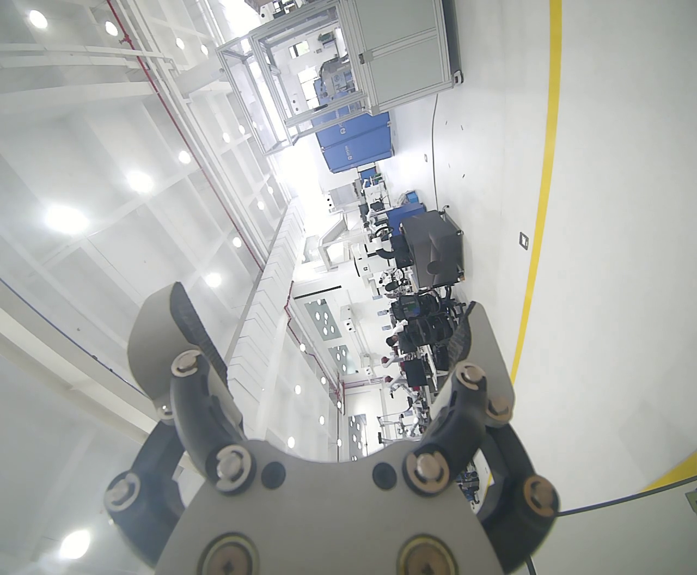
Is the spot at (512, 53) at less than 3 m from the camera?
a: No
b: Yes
b
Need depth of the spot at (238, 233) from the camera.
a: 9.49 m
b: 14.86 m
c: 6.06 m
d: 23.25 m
c
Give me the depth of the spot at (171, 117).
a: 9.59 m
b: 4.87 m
b
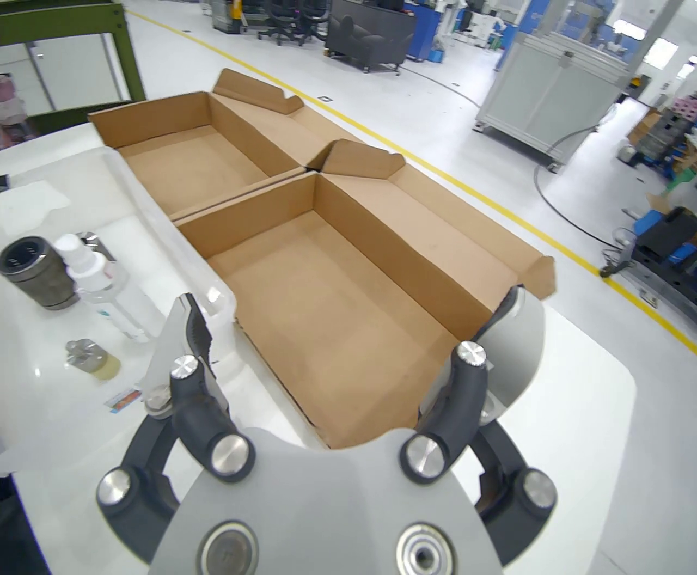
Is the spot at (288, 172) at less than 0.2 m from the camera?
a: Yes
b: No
b
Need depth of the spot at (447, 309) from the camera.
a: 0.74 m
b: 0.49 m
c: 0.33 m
c
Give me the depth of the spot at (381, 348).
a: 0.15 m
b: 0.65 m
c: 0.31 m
c
